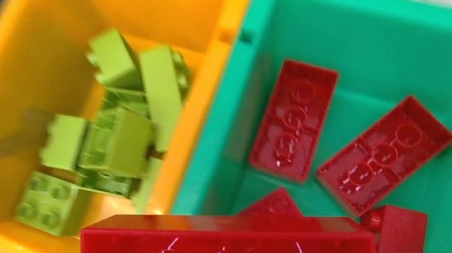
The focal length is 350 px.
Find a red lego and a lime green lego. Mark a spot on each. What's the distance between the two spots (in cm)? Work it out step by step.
Red lego: pixel (370, 167), depth ≈ 18.1 cm
Lime green lego: pixel (53, 205), depth ≈ 20.5 cm
Offset in the image plane ≈ 17.8 cm
Depth offset = 20.5 - 18.1 = 2.4 cm
Total distance = √(offset in the image plane² + depth offset²) = √(17.8² + 2.4²) = 18.0 cm
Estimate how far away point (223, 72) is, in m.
0.145
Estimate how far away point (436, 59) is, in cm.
15.2
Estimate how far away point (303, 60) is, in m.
0.191
